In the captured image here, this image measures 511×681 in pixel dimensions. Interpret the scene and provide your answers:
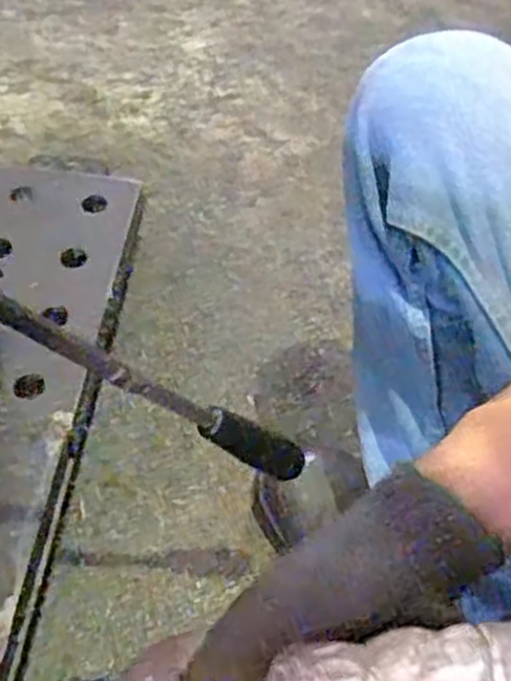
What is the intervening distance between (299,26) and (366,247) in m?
0.766

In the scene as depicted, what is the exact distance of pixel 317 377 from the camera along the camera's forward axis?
2.594 ft

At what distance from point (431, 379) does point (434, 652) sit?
0.621 feet

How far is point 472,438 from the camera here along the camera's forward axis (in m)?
0.386

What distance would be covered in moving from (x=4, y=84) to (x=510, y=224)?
851 millimetres

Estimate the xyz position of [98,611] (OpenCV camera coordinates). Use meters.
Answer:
(-0.127, 0.216, 0.660)

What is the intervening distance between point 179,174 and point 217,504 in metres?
0.430

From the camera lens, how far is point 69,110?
104.3 cm

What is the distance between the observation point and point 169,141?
1012 millimetres

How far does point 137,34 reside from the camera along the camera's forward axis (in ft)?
3.767

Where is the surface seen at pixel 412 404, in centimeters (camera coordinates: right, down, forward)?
(10.0, 4.0, 53.1)

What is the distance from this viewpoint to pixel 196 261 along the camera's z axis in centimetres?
88.9

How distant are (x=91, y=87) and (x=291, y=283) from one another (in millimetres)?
433

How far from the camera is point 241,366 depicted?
0.799 m

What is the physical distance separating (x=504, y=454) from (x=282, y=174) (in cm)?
65.6

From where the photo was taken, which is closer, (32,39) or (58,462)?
(58,462)

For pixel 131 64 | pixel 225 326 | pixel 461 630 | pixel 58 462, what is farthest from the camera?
pixel 131 64

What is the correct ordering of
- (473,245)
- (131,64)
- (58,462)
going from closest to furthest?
(473,245)
(58,462)
(131,64)

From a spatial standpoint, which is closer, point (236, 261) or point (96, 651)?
point (96, 651)

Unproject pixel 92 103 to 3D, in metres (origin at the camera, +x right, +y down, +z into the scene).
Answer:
(-0.216, -0.316, 1.053)

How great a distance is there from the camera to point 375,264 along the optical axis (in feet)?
1.639

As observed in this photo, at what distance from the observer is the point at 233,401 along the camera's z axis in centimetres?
77.3

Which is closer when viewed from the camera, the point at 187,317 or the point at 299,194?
the point at 187,317
